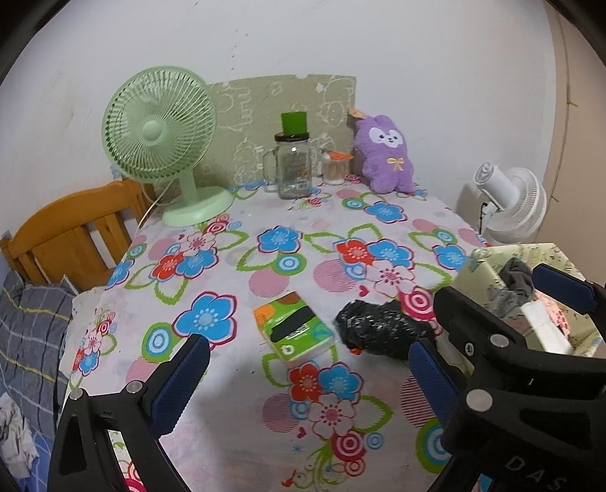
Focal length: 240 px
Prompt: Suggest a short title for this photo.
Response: Robot gripper over a flowery table

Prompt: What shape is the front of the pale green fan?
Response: Round

Prompt: So how far away from us is point (195, 218) in this picture? Roughly is fine.
Response: 456 mm

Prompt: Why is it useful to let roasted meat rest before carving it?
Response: Resting helps the meat hold on to its juices, so less runs out when you cut it.

Prompt: How far into the scene is point (306, 433), counting from the camera? Roughly is fine.
Response: 155 mm

Prompt: How far from the camera would you say the desk located at (266, 456) is? Roughly is fine.
Response: 137 mm

Prompt: The green tissue pack located at (294, 327) or point (340, 215), farther from camera?
Response: point (340, 215)

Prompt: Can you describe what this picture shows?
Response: A dark gripper reaches over a table with a floral cover that holds a green fan, a glass jar, a purple plush toy, a small colourful pack, a crumpled black bag and a bin of cloth items.

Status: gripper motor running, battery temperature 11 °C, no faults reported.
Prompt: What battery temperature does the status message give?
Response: 11 °C

